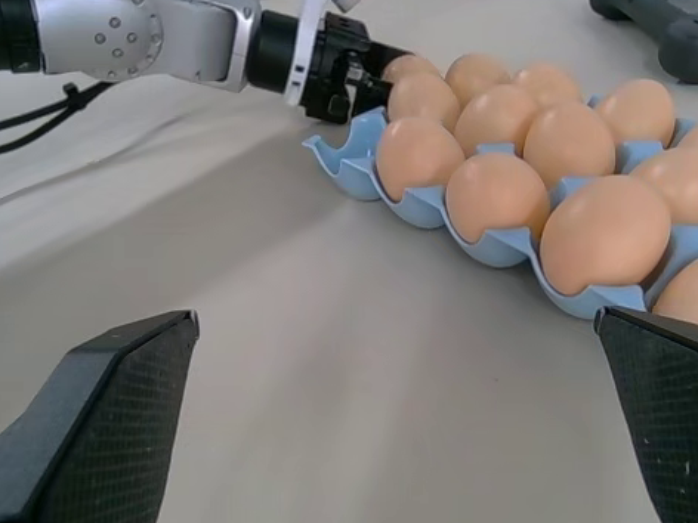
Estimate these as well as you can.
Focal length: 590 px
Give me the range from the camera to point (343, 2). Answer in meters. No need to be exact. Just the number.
0.37
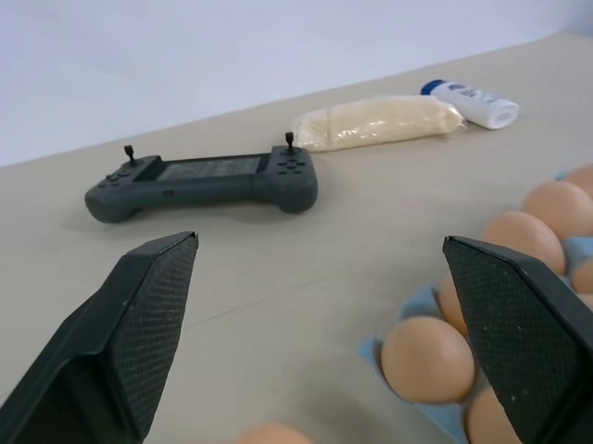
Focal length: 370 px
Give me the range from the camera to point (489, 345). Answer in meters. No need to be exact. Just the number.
0.08
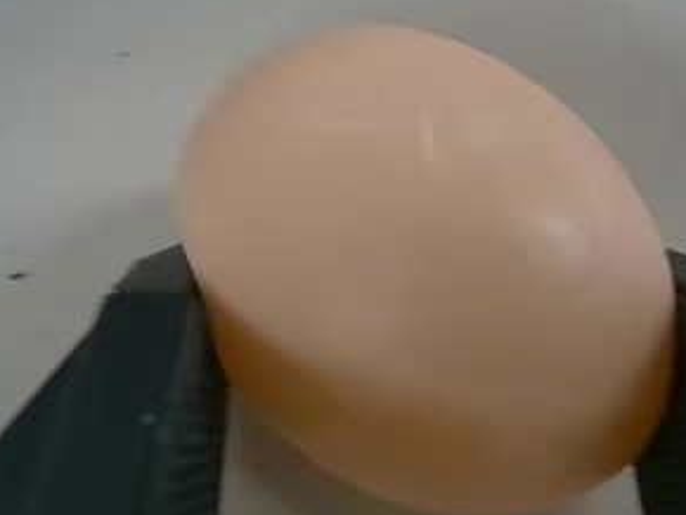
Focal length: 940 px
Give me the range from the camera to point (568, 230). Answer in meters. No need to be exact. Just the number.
0.08
